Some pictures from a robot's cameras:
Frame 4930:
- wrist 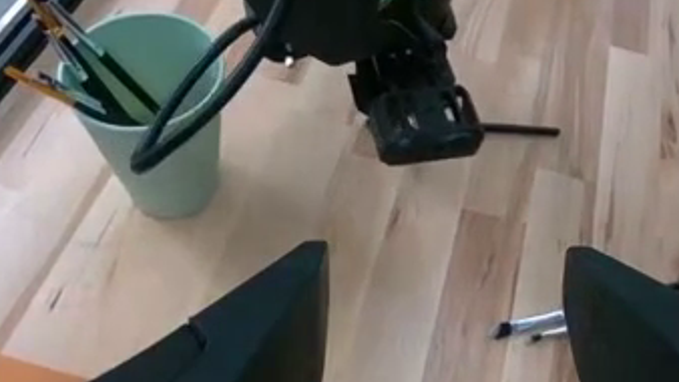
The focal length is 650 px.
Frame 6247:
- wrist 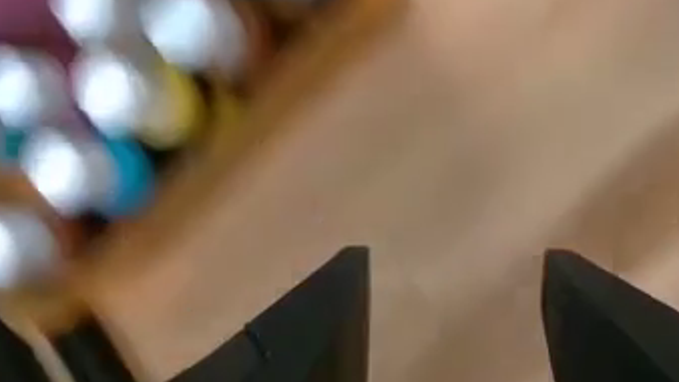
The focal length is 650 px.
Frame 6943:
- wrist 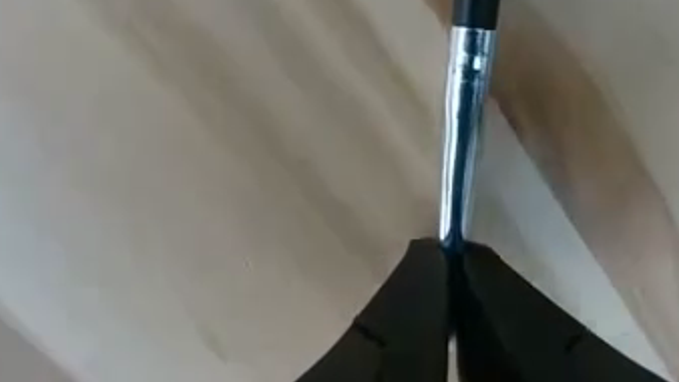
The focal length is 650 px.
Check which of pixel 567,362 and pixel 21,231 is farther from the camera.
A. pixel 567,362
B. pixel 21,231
B. pixel 21,231
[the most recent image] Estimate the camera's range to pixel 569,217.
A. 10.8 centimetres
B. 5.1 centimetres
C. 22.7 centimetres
A. 10.8 centimetres
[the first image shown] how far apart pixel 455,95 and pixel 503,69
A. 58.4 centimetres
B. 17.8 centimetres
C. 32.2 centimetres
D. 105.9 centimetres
B. 17.8 centimetres
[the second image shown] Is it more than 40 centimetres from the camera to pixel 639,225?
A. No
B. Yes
A. No
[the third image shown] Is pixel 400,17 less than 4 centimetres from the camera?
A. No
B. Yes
A. No
